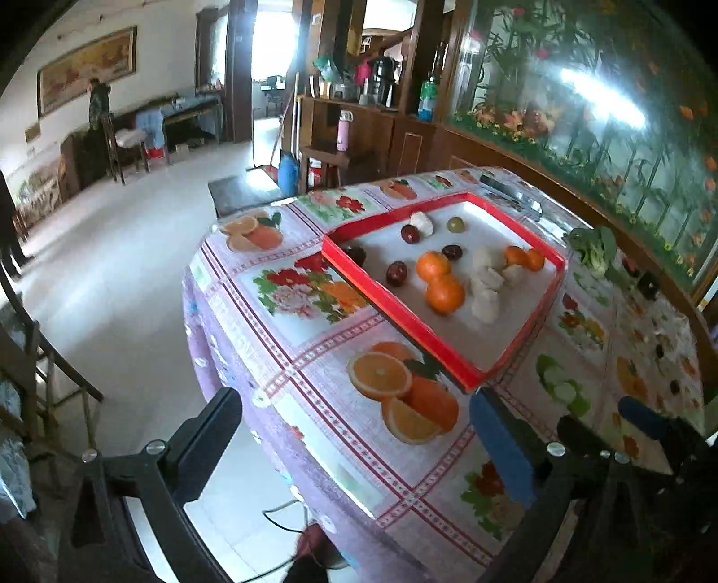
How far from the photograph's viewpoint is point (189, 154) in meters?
2.567

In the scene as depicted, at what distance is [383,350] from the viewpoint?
0.217 m

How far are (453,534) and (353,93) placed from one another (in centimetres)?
199.4

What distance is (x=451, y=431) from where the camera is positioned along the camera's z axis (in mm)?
174

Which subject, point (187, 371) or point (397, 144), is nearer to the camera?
point (187, 371)

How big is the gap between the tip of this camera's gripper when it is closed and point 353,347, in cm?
8.2

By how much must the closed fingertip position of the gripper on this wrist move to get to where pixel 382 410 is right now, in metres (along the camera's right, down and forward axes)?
(0.019, 0.034, 0.047)

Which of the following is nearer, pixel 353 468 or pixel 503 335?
pixel 353 468

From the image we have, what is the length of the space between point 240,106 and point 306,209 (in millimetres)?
3610

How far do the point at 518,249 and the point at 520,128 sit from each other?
125.5 centimetres

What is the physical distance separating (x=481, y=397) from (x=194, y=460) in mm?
101

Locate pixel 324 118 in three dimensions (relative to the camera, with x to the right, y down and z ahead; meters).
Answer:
(-0.226, -1.420, 1.692)

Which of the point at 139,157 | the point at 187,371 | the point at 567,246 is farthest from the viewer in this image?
the point at 139,157

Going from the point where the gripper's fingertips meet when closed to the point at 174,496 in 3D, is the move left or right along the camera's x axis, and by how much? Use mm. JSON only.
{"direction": "left", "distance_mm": 48}

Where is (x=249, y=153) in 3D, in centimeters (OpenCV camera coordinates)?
(-117.9, -174.2, 256.2)

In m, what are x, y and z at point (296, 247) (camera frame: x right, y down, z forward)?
(-0.064, -0.068, 0.294)

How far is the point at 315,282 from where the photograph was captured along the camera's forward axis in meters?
0.260

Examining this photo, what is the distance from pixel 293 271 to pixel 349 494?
20.3 cm

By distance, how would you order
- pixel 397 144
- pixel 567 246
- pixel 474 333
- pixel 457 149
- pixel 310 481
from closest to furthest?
pixel 310 481 < pixel 474 333 < pixel 567 246 < pixel 457 149 < pixel 397 144

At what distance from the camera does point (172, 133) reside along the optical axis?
245.2 centimetres

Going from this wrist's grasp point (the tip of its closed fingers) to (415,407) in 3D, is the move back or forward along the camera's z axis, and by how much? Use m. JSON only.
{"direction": "forward", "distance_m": 0.053}

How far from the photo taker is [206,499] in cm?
60.7

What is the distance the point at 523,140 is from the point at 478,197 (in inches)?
44.69

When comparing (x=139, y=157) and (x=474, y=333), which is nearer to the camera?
(x=474, y=333)

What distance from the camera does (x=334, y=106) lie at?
5.195 ft

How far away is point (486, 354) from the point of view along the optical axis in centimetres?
22.6

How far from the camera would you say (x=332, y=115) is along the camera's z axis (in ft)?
5.519
